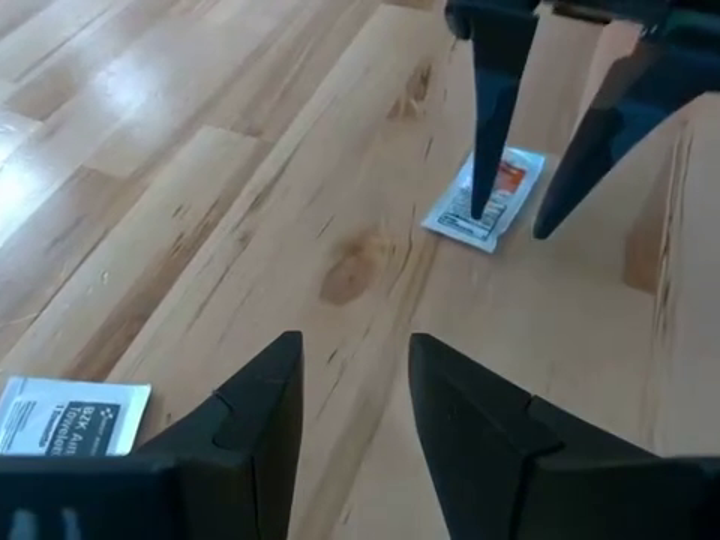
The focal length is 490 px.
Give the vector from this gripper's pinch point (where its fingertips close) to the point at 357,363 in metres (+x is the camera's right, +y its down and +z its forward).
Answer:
(-0.002, 0.015, 0.069)

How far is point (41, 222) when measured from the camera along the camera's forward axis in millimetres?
216

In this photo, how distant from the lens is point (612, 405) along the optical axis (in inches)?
6.76

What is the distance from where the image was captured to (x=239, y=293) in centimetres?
19.6

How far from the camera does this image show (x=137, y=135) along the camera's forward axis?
25.0 cm

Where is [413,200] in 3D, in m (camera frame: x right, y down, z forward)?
(0.024, -0.032, 0.224)

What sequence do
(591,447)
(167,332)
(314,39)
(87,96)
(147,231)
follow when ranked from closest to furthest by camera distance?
(591,447)
(167,332)
(147,231)
(87,96)
(314,39)

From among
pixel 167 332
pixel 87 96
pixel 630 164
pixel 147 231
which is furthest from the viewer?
pixel 87 96

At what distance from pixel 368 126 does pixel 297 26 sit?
10.7cm

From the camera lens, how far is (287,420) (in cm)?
7.9

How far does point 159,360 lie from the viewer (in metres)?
0.179

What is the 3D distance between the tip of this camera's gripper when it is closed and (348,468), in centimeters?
6.6

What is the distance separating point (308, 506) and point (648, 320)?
142 mm

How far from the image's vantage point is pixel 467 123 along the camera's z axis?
0.830 ft

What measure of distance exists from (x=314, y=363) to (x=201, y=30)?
0.244 meters

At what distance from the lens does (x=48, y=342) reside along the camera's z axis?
18.2cm

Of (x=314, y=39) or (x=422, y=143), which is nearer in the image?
(x=422, y=143)

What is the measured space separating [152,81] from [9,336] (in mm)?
167

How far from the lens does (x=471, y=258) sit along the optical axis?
206 millimetres

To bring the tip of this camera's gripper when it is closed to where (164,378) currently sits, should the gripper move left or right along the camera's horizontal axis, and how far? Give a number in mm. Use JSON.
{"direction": "left", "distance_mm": 73}

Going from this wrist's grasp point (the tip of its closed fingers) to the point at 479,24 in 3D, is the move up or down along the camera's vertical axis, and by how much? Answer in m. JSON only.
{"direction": "up", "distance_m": 0.101}

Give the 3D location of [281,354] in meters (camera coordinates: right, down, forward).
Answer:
(-0.015, 0.016, 0.090)

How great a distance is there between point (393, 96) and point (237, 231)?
11.7cm

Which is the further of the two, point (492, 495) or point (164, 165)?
point (164, 165)

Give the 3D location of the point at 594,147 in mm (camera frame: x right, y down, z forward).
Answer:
(81, -43, 176)

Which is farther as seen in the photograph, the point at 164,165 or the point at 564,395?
the point at 164,165

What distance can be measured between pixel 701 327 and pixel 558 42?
18.5 cm
